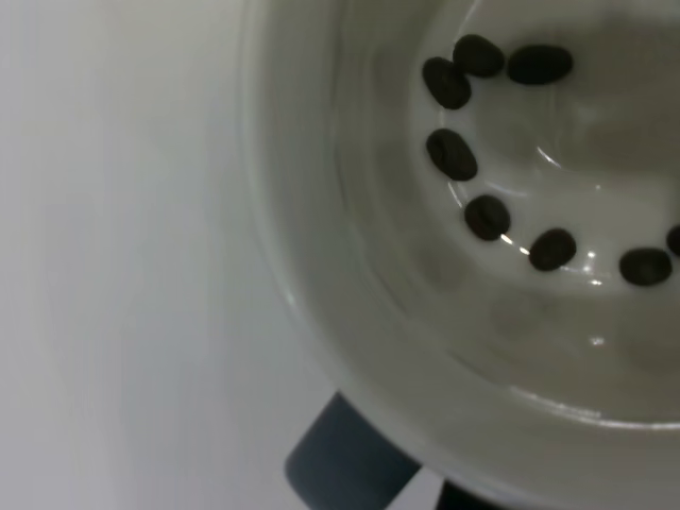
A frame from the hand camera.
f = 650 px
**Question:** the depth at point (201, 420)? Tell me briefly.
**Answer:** The photo places point (201, 420) at a depth of 23.2 cm.

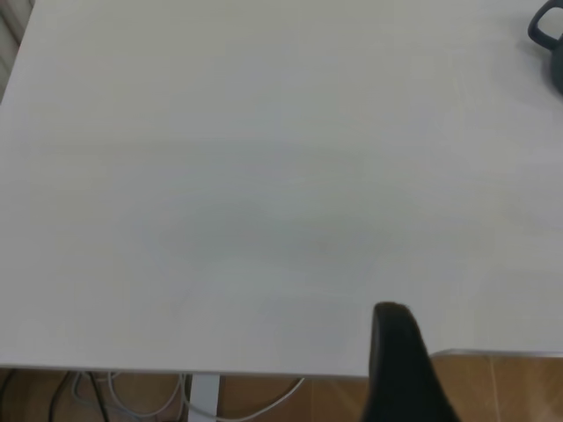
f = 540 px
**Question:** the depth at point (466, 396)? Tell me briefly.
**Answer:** The photo places point (466, 396) at a depth of 152.0 cm.

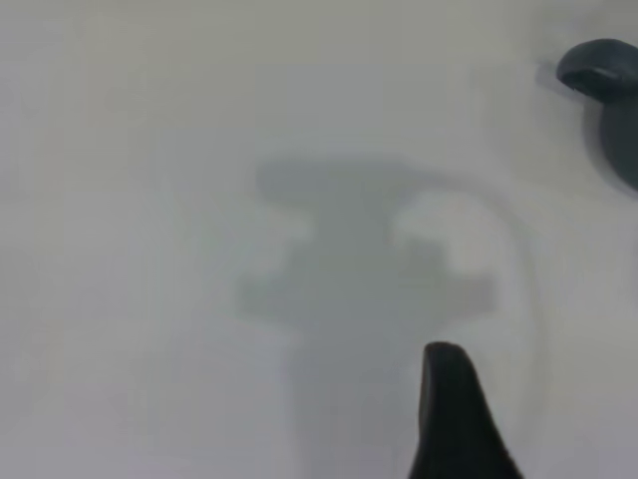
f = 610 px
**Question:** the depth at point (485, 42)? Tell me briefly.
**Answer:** The photo places point (485, 42) at a depth of 40.8 cm.

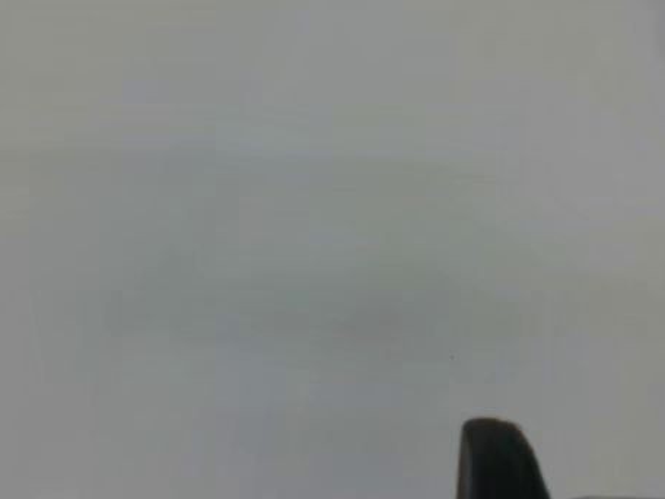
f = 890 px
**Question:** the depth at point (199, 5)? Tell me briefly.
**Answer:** The photo places point (199, 5) at a depth of 63.5 cm.

